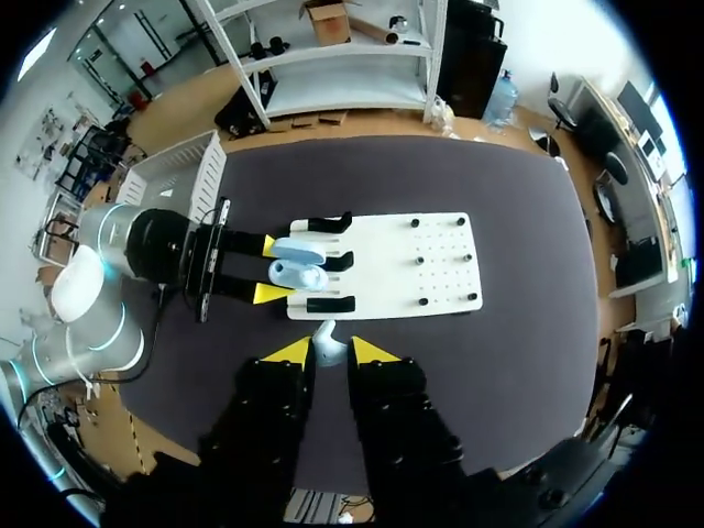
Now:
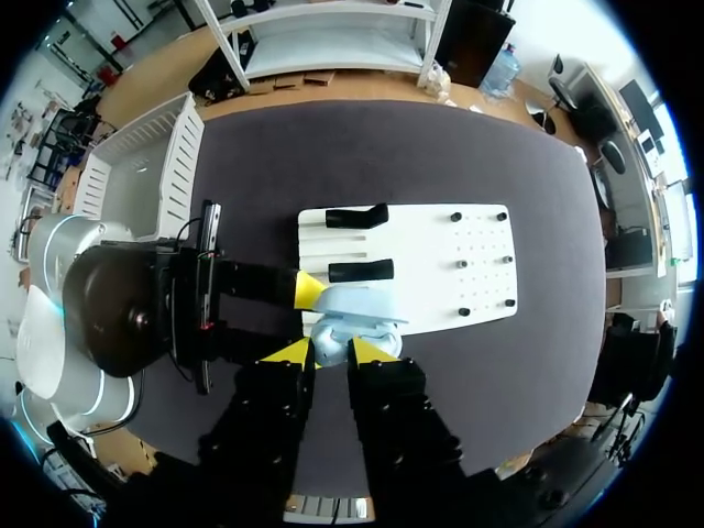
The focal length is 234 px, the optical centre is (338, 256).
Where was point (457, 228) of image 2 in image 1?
[416, 232]
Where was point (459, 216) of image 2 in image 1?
[417, 222]
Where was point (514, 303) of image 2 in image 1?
[476, 297]
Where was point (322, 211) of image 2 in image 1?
[307, 220]
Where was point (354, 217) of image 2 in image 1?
[330, 224]
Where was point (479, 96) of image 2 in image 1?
[482, 127]
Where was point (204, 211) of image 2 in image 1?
[219, 204]
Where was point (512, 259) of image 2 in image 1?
[472, 257]
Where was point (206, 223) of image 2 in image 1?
[220, 211]
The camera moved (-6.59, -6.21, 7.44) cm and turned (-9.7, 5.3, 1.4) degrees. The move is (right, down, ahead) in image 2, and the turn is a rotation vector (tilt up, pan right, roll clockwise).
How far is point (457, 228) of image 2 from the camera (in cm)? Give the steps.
Match in image 1: (416, 232)
Lens distortion: too large to triangulate
Depth ≈ 27.2 cm
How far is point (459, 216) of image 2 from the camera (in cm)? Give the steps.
Match in image 1: (417, 222)
Lens distortion: too large to triangulate
Depth ≈ 26.2 cm
